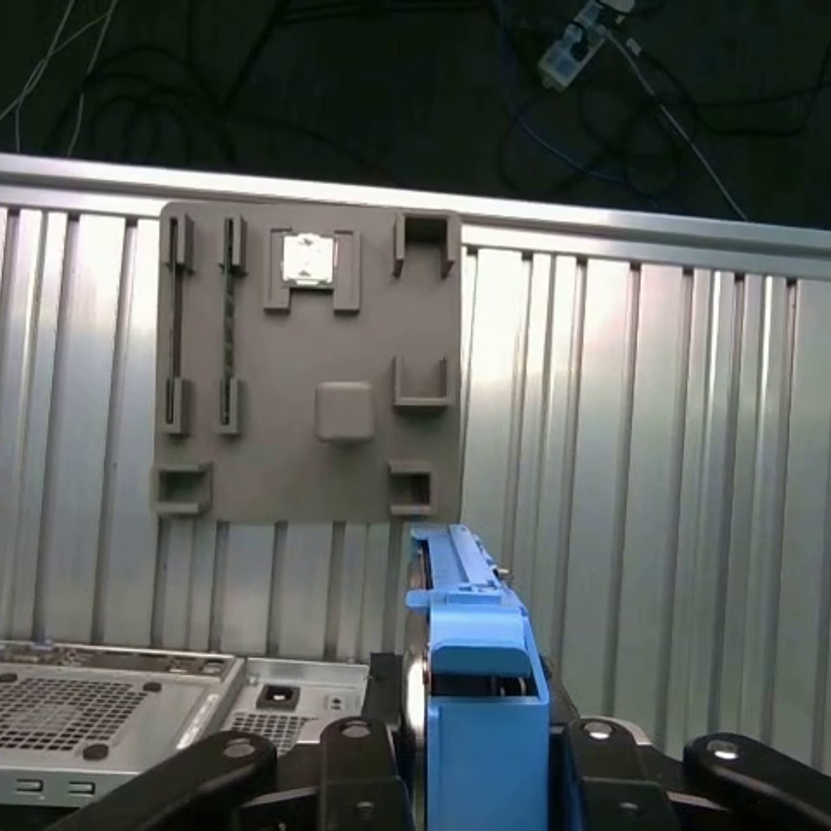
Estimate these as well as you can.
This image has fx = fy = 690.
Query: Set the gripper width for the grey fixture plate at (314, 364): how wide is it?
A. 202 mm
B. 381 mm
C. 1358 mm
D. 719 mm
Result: A.
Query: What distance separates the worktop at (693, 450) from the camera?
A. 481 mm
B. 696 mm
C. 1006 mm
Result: A.
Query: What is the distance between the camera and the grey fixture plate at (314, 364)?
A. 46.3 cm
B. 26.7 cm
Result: A.
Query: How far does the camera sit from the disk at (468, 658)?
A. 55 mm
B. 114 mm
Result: B.
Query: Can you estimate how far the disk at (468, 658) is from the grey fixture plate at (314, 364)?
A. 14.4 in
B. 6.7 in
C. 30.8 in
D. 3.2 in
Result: A.
